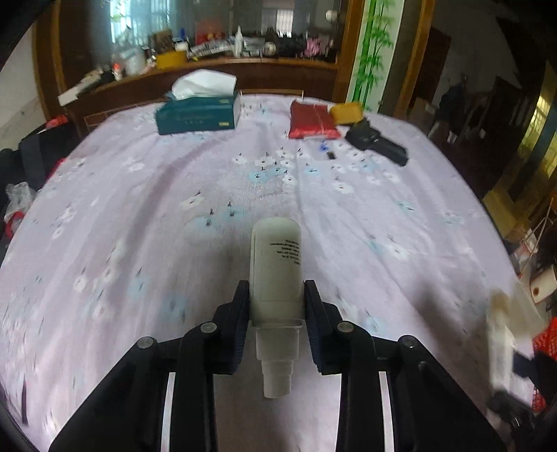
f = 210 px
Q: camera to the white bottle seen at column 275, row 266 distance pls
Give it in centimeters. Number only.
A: 10.3
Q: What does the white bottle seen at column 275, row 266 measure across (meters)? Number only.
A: 0.026
